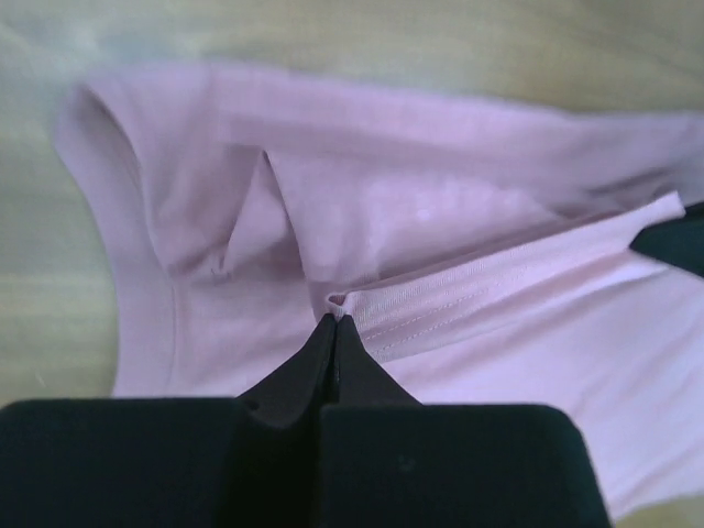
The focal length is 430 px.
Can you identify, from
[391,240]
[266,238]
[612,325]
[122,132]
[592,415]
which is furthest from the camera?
[592,415]

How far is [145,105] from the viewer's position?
16.2 centimetres

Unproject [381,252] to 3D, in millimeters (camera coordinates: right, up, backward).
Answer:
(13, 9, -214)

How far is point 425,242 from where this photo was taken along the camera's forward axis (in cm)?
22.0

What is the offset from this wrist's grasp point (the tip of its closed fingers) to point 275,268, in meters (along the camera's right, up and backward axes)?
(-0.031, 0.017, -0.051)

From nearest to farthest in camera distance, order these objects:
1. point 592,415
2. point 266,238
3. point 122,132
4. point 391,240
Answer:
1. point 122,132
2. point 266,238
3. point 391,240
4. point 592,415

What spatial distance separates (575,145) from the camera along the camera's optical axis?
231mm

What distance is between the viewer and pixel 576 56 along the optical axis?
216mm

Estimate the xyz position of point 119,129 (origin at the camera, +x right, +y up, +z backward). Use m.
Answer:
(-0.089, 0.053, -0.161)

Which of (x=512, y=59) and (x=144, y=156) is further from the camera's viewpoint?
(x=512, y=59)

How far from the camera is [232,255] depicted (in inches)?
7.51

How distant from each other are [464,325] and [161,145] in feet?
0.55

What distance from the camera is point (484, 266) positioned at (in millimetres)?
213

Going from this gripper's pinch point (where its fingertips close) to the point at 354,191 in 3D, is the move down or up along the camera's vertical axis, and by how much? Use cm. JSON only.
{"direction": "up", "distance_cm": 5.2}

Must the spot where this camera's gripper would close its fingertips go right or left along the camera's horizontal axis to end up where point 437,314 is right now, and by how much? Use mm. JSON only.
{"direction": "right", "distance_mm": 46}

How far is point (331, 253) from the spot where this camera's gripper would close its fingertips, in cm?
5.9

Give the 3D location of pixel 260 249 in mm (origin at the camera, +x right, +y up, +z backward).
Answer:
(-43, 9, -193)

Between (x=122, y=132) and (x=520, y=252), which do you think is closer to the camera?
(x=122, y=132)

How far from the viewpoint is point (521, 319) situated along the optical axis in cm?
25.1

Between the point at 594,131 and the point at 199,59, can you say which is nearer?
the point at 199,59

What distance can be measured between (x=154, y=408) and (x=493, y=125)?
0.701ft

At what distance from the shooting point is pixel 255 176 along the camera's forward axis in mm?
184

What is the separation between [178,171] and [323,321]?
93mm

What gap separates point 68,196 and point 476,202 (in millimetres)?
182

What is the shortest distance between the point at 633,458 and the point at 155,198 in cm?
41.0

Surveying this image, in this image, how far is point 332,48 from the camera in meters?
0.18

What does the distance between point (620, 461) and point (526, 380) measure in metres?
0.16
